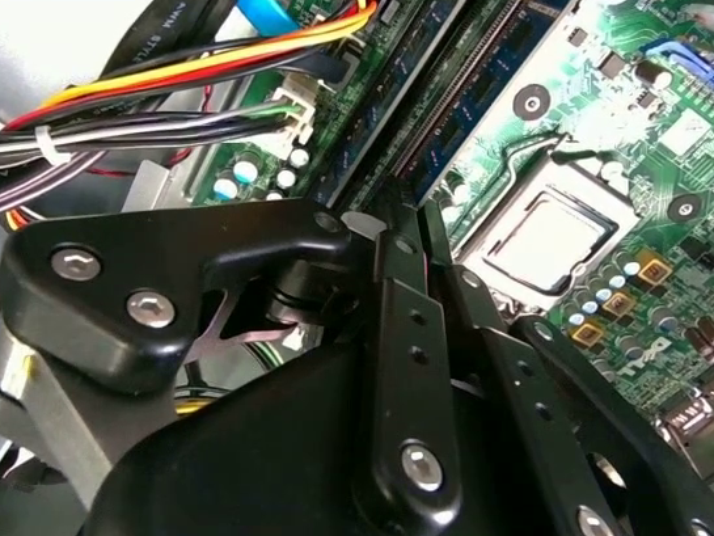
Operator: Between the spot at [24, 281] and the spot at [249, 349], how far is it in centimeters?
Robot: 15.8 centimetres
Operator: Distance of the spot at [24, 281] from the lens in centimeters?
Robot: 6.9 centimetres
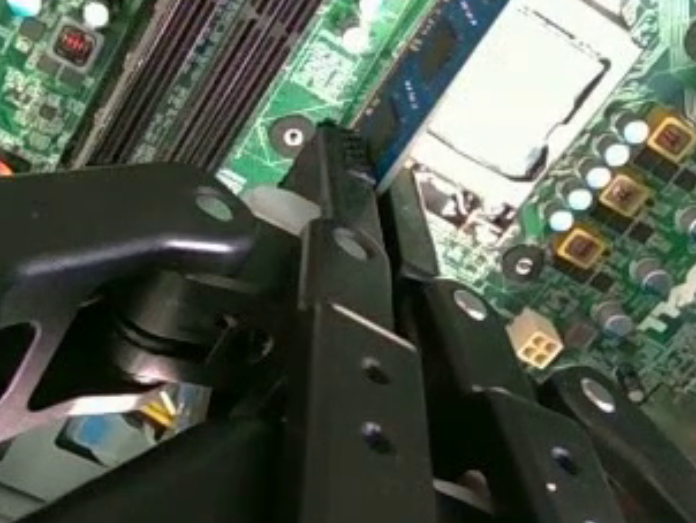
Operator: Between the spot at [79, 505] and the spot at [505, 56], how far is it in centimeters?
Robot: 17.4 centimetres
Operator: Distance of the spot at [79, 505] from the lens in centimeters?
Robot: 7.3 centimetres
